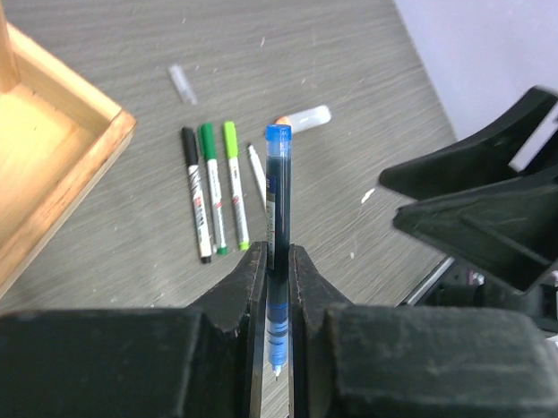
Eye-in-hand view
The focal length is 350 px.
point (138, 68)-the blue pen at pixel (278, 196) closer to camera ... The blue pen at pixel (278, 196).
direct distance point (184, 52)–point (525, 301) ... 47.6 centimeters.
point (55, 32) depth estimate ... 32.3 centimeters.
